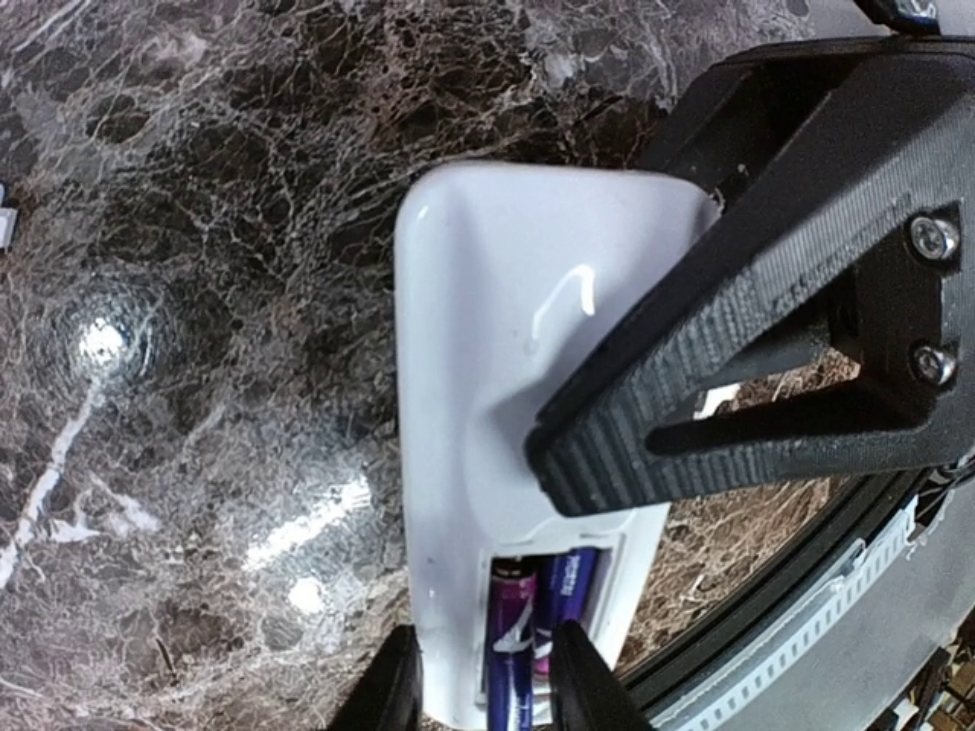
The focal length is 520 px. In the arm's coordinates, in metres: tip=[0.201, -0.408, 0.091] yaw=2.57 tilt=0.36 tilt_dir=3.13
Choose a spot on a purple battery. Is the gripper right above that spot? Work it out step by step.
Purple battery: at (509, 654)
Spot straight below the gripper: (487, 644)
Gap right in the picture ≈ 0.004 m
Gap up in the picture ≈ 0.000 m
Picture right, in the arm's axes = (cos(yaw), sin(yaw)) = (cos(2.57), sin(2.57)) = (-0.841, 0.541)
Picture up, in the arm's axes = (-sin(yaw), cos(yaw)) = (-0.541, -0.841)
Move = gap right × picture right + gap up × picture up = 0.004 × (-0.841, 0.541) + 0.000 × (-0.541, -0.841) = (-0.003, 0.002) m
New position = tip + move = (0.201, -0.408) + (-0.003, 0.002) = (0.198, -0.406) m
Distance to move = √((-0.003)² + 0.002²) = 0.004 m
Lined up (within 0.02 m)? 0.004 < 0.02, so yes
